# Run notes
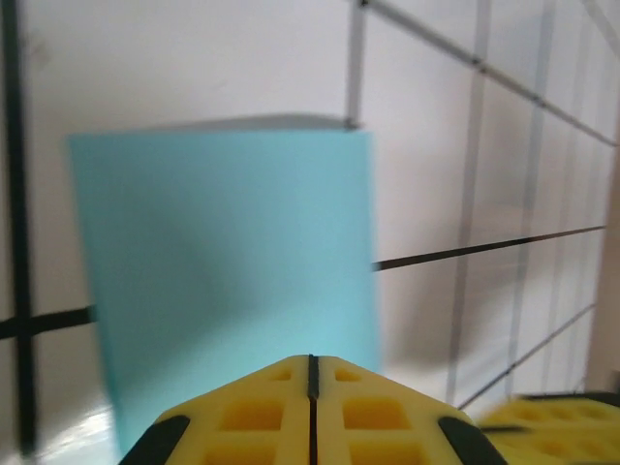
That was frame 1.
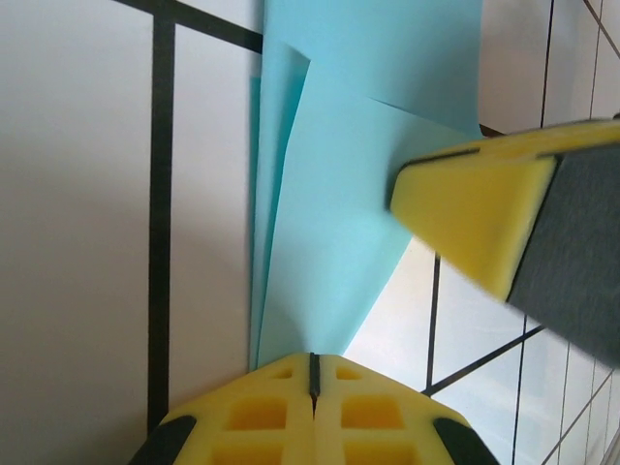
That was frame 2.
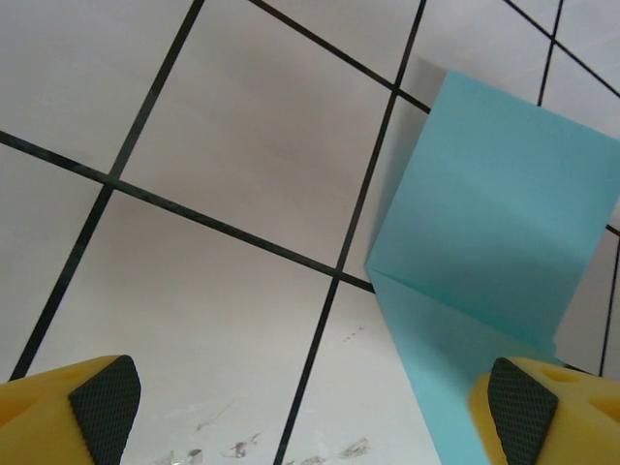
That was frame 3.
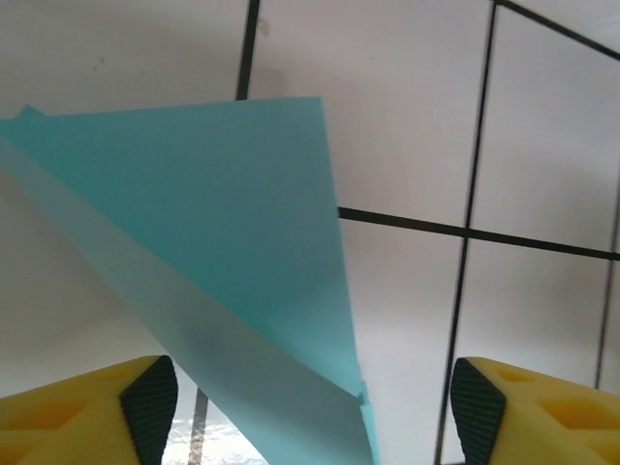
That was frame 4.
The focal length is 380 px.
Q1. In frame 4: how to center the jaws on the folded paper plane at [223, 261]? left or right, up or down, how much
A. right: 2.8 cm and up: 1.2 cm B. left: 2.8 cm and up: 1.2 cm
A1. B.

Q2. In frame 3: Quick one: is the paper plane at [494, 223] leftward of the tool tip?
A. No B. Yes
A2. A.

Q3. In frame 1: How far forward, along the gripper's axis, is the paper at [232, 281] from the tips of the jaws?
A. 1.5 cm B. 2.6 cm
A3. B.

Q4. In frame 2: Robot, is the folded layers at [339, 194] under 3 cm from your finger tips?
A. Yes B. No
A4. B.

